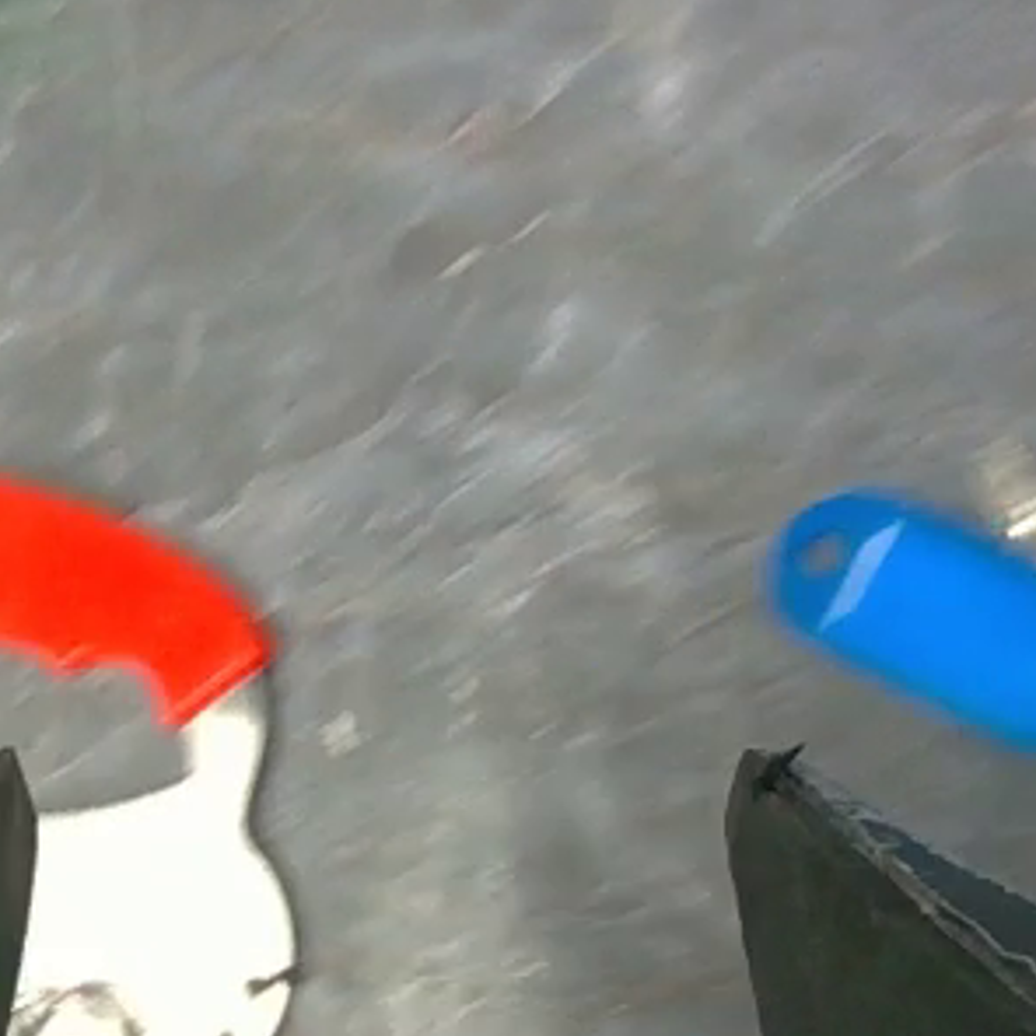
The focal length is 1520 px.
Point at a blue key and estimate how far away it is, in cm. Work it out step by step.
Pixel: (985, 631)
Endpoints: (921, 703), (1002, 540)
Apparent size = sqrt((1002 - 921)^2 + (703 - 540)^2) = 182 px
Real size ≈ 2.3 cm
Depth = focal length * real size / apparent size = 1520 * 2.3 / 182 = 19.2 cm
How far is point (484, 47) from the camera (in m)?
0.239
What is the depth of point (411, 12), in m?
0.245
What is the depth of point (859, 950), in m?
0.105
